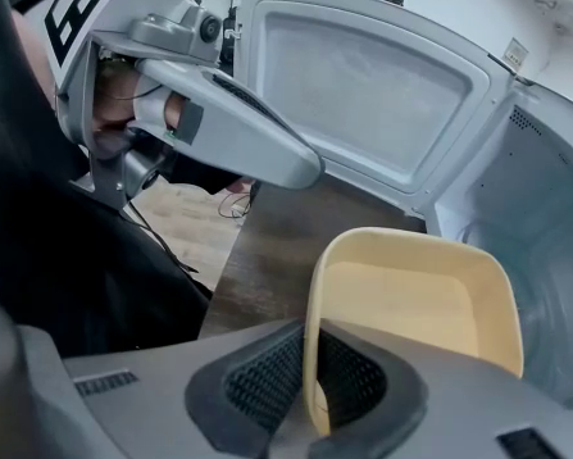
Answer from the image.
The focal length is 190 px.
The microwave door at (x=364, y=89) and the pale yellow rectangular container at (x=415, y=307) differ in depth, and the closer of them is the pale yellow rectangular container.
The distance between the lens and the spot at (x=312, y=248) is 23.7 cm.
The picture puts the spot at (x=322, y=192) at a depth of 29.1 cm.
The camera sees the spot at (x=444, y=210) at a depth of 23.2 cm.
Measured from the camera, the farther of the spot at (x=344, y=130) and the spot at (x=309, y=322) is the spot at (x=344, y=130).
